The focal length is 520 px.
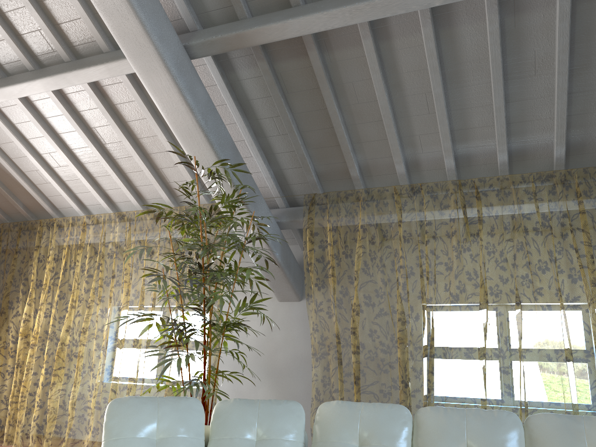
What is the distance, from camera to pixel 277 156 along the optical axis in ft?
16.1

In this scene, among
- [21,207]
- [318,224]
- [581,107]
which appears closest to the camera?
[581,107]

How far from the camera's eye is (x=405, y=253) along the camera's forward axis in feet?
35.1

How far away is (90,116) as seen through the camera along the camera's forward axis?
5004 millimetres

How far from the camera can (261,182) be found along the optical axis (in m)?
5.21

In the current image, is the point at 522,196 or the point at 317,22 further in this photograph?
the point at 522,196

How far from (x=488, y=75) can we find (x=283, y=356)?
3464mm

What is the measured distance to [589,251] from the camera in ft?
43.1

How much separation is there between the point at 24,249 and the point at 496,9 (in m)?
15.6

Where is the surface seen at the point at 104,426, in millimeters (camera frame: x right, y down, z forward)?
(-915, 959, 2440)

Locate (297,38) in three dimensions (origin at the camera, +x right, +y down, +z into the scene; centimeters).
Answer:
(0, -141, 393)

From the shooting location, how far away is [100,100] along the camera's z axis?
15.6 feet

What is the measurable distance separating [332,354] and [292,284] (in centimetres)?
574

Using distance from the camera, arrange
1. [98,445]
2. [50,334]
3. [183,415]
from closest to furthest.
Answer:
1. [183,415]
2. [98,445]
3. [50,334]

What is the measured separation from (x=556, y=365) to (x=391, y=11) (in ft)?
25.5

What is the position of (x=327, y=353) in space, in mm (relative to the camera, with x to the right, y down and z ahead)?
(614, 2705, 10782)

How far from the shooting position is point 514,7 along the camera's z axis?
3.43 meters

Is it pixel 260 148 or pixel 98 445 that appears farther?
pixel 98 445

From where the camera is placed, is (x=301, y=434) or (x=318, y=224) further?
(x=318, y=224)

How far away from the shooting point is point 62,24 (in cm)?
427

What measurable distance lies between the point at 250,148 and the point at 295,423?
2.83 m

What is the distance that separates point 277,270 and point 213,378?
159 centimetres

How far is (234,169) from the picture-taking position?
4.08 meters
